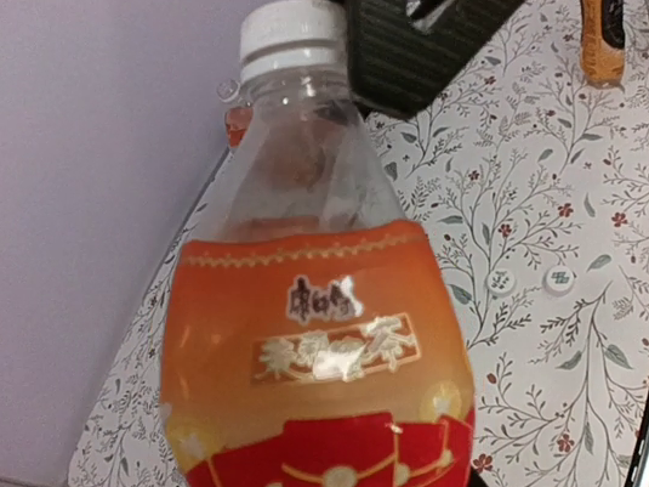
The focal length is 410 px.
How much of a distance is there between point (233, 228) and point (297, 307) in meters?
0.020

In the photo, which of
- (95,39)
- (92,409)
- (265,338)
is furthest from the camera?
(92,409)

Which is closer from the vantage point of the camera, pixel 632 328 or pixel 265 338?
pixel 265 338

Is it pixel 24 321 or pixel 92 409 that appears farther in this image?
pixel 92 409

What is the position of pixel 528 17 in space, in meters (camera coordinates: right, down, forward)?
(0.348, -0.388, 0.578)

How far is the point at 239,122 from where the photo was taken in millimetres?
513

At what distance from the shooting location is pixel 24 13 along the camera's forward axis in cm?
42.2

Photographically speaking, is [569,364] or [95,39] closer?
[569,364]

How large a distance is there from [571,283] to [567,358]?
78mm

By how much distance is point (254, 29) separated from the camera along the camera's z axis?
0.084 metres

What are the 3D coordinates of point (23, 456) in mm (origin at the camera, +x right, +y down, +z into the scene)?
(-499, 352, 498)

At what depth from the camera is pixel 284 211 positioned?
0.072 metres

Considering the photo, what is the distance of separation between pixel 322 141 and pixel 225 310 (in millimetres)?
37

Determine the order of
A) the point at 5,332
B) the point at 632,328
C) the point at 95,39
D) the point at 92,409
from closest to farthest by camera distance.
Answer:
the point at 632,328 → the point at 5,332 → the point at 95,39 → the point at 92,409

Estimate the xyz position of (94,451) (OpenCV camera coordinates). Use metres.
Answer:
(-0.375, 0.336, 0.543)

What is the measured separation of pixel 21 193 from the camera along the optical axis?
1.579ft

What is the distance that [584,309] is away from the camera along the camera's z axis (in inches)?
13.52

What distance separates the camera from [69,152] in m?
0.534

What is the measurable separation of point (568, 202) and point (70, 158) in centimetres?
67.2

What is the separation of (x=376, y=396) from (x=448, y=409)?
0.044 ft

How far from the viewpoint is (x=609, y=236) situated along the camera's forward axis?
362 millimetres

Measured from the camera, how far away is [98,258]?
601 mm

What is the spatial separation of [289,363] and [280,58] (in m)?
0.061
